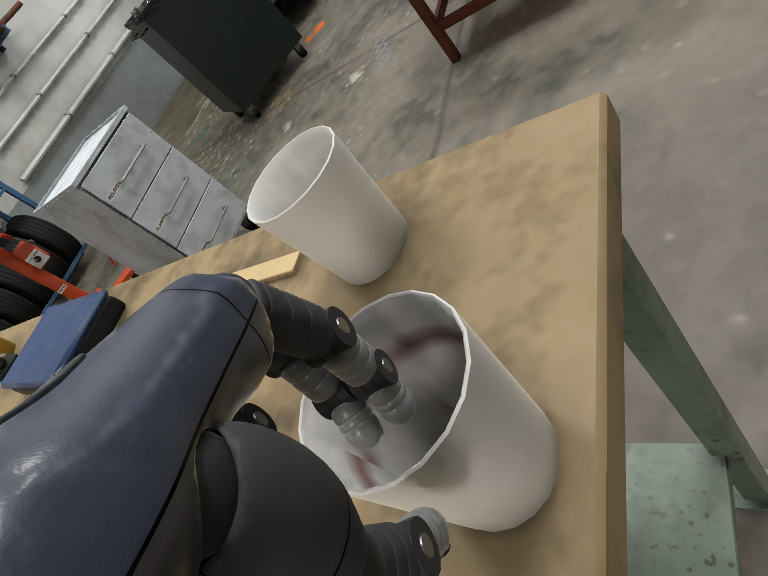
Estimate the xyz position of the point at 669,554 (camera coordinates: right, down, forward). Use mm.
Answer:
(388, 363, 727)

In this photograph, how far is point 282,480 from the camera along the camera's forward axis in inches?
3.79

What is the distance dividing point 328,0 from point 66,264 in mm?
2929

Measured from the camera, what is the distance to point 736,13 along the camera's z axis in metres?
1.47

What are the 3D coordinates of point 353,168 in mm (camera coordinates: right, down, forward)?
(-22, -86, 384)

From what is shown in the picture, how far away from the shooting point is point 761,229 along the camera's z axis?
1.12m

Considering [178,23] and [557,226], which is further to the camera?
[178,23]

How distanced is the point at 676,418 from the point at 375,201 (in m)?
0.91

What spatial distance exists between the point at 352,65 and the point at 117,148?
145.1cm

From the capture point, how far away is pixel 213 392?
102 mm

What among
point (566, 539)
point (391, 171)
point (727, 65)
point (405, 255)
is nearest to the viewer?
point (566, 539)

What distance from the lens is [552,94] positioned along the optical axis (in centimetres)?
178.8

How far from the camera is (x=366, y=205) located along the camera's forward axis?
0.39 metres

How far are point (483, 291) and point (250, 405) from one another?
202 millimetres

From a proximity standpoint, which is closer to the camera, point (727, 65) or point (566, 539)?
point (566, 539)

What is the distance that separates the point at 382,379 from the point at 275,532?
3.76 inches

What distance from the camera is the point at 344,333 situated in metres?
0.18

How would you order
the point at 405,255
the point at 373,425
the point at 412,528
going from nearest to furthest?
the point at 412,528, the point at 373,425, the point at 405,255

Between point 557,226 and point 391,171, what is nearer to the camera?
point 557,226

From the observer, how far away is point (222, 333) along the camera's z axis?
11.5 cm

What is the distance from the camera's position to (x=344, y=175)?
0.37 metres

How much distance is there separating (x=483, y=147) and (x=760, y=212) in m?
1.01

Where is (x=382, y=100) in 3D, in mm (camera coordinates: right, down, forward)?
(-7, -905, 2579)
